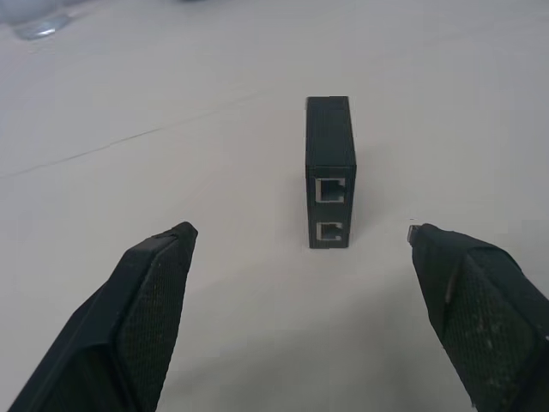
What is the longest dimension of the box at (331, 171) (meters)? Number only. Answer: 0.068
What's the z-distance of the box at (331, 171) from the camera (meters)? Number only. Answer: 0.125
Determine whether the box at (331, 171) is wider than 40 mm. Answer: No.
